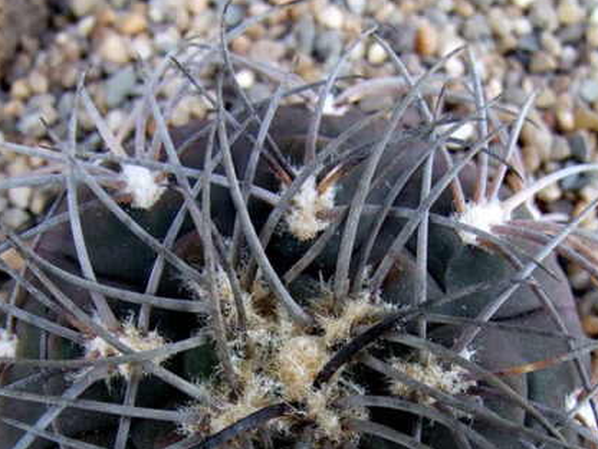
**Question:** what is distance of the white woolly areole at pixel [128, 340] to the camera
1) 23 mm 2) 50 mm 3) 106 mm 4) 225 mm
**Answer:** 4)

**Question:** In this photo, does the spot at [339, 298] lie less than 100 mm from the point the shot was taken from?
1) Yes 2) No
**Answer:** 2)

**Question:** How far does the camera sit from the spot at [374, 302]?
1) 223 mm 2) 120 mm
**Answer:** 1)

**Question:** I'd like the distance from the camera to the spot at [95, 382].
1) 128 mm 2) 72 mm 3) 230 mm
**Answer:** 3)

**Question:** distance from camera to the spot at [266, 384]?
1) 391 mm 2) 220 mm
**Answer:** 2)

